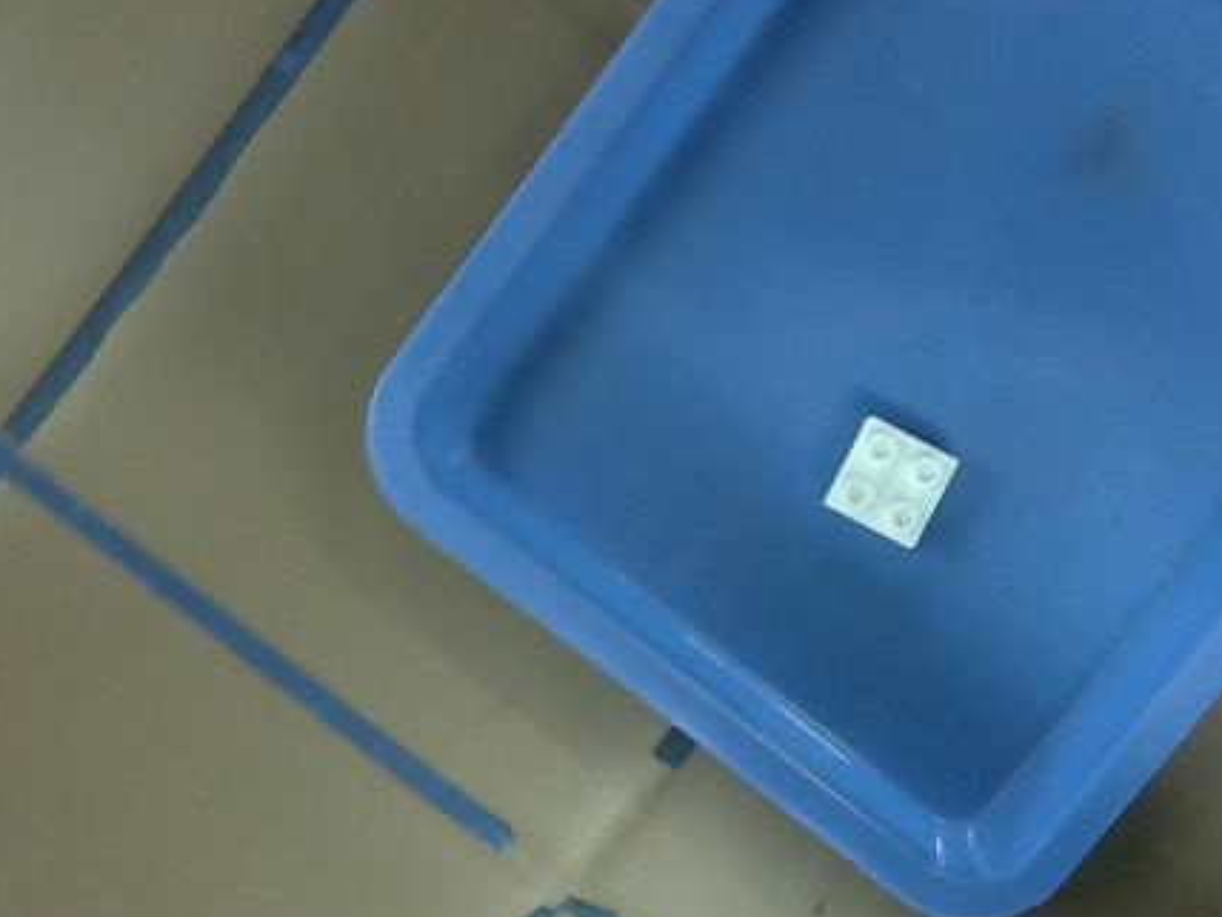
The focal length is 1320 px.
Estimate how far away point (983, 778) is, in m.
0.442
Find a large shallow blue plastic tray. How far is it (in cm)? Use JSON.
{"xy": [1137, 175], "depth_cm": 42.9}
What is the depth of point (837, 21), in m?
0.427
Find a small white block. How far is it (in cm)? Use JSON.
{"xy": [892, 481], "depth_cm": 41.7}
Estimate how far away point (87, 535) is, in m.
0.444
